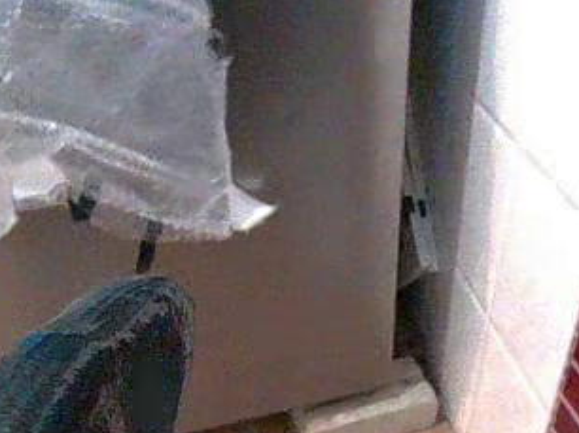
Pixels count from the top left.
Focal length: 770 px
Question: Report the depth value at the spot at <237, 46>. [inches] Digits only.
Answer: 27.6

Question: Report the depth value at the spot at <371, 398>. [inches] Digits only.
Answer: 39.5

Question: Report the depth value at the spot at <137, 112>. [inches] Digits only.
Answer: 26.1

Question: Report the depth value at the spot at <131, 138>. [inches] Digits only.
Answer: 26.3

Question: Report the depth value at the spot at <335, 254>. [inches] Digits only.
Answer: 33.6

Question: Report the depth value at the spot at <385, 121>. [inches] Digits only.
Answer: 30.7

